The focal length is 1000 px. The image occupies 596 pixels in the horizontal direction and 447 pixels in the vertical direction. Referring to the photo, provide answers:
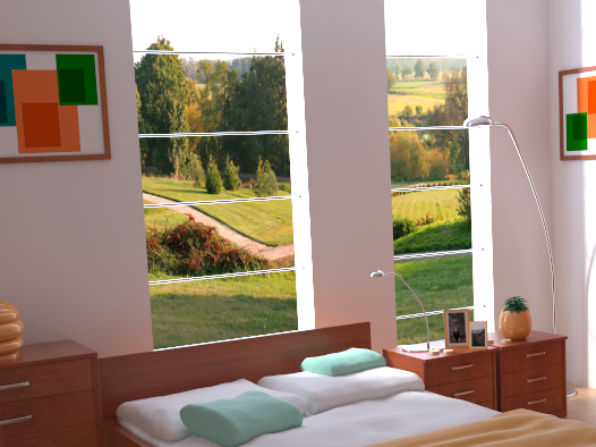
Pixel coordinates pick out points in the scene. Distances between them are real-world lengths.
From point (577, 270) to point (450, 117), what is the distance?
84.1 inches

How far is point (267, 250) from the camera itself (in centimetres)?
737

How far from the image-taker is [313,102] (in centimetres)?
522

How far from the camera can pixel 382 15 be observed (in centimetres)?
541

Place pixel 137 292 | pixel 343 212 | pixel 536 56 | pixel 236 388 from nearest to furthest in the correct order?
pixel 236 388, pixel 137 292, pixel 343 212, pixel 536 56

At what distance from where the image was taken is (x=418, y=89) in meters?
7.58

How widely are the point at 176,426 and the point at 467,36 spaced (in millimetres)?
3054

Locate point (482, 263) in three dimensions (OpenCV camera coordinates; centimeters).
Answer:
(109, 24, 590)

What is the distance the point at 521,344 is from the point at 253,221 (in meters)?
2.80

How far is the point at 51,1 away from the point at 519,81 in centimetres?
270

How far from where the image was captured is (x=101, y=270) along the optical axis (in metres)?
4.72

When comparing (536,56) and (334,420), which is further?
(536,56)

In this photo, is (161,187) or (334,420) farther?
(161,187)

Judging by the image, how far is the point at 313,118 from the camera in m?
5.23

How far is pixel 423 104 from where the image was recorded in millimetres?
7594

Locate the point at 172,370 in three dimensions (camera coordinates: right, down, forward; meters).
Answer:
(-0.58, 0.68, 4.63)

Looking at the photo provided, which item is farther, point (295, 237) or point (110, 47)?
point (295, 237)

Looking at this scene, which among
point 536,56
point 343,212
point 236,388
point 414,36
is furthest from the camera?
point 414,36

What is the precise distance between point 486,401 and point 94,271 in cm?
201

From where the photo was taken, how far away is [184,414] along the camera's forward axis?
398 cm

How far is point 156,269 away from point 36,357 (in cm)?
283

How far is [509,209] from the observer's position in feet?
19.2

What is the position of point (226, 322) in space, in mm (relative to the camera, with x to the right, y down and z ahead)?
(-521, 720, 7278)
